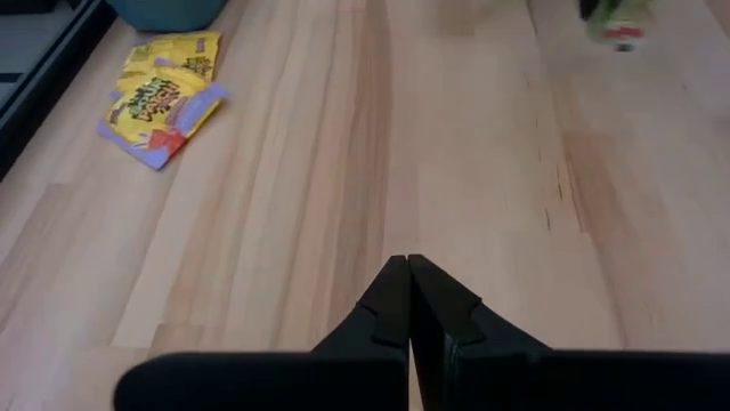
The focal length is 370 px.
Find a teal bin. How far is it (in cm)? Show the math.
Pixel: (153, 21)
Edges: (120, 15), (216, 15)
Apparent span = 216 - 120 = 96 px
Real span ~ 8.0 cm
Distance = focal length * real span / apparent span = 370 * 8.0 / 96 = 30.8 cm
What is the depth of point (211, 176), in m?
0.245
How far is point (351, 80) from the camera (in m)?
0.282
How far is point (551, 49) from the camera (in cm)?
28.0
